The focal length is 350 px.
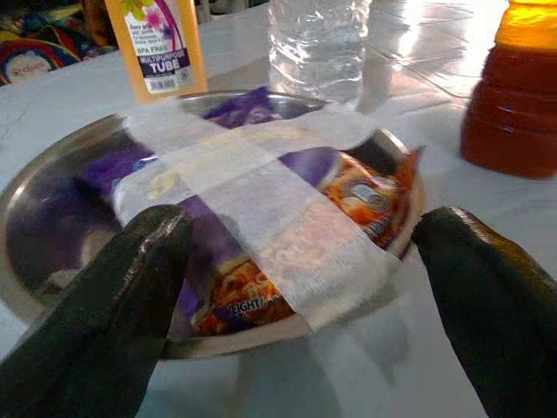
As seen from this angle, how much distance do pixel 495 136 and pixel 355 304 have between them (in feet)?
0.541

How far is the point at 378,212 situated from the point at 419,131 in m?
0.151

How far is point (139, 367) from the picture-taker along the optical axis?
2.73 inches

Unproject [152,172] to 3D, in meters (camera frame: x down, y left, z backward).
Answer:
(-0.013, 0.052, -0.147)

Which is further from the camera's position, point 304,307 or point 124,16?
point 124,16

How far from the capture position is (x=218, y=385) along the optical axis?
0.114 m

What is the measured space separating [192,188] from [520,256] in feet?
0.339

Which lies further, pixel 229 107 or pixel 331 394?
pixel 229 107

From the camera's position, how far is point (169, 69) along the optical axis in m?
0.227

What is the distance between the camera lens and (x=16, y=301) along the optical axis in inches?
4.20

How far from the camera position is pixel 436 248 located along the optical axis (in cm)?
8.7

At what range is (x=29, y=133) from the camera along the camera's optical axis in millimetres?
266

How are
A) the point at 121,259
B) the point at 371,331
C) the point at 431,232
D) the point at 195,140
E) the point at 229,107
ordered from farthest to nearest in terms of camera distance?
the point at 229,107, the point at 195,140, the point at 371,331, the point at 431,232, the point at 121,259

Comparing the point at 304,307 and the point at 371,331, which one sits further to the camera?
the point at 371,331

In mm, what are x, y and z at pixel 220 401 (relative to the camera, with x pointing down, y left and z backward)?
(64, 18, -111)

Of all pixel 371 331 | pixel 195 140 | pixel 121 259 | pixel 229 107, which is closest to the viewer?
pixel 121 259

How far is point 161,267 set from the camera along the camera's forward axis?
7.5cm

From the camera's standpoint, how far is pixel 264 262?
0.104 meters

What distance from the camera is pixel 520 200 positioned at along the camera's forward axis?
0.188 m

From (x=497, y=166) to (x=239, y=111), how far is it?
6.29 inches

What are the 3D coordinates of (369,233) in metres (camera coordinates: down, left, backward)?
(0.009, -0.029, -0.109)

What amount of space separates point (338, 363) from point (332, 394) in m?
0.011

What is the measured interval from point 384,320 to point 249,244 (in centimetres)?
6.1
